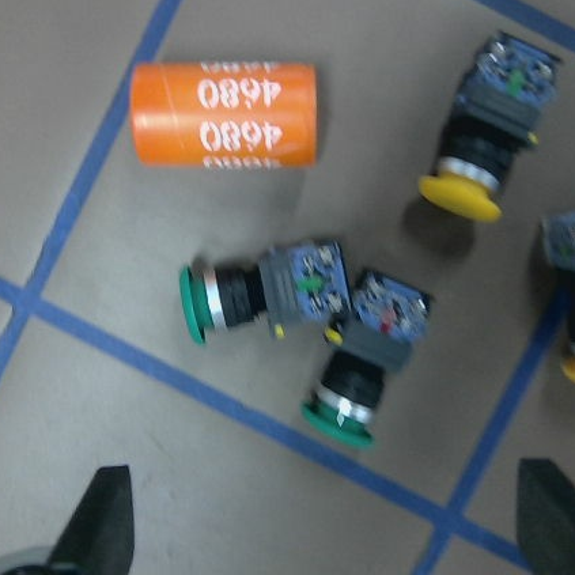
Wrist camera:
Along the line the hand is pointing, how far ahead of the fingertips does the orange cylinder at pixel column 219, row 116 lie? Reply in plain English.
In the gripper's forward direction, the gap from the tips to the orange cylinder at pixel column 219, row 116 measures 4.8 inches.
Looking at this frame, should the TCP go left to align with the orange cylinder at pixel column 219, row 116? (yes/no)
yes
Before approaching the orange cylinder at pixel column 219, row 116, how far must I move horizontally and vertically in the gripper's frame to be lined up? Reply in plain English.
The sideways and vertical offset from the gripper's axis to the orange cylinder at pixel column 219, row 116 is 1.4 inches to the left and 4.0 inches up.
